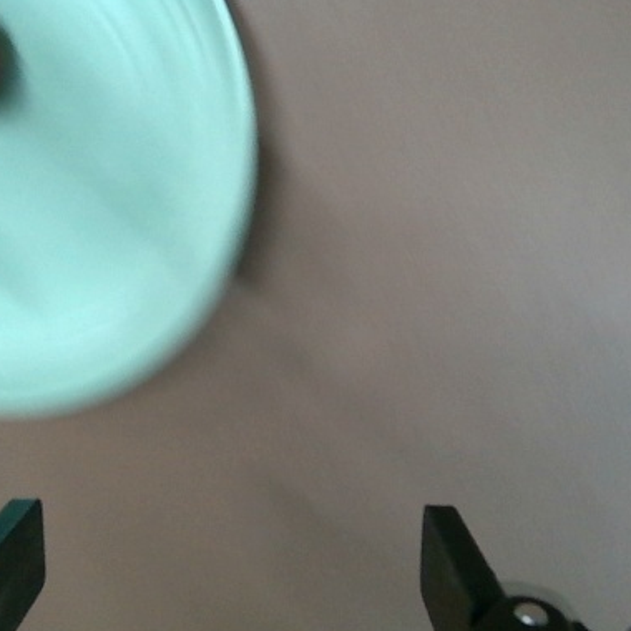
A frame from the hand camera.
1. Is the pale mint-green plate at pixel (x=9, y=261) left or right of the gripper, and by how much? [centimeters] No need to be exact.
9 left
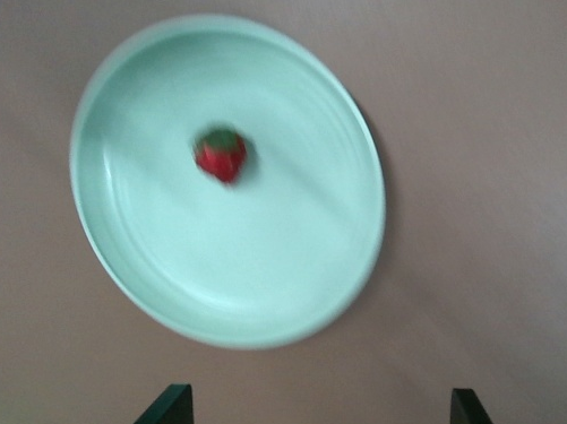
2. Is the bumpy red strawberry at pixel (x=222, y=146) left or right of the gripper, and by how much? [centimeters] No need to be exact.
7 left
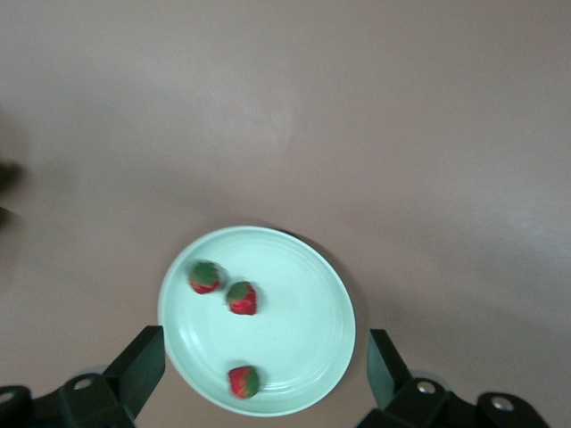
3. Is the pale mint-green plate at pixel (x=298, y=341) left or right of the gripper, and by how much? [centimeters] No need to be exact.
2 right
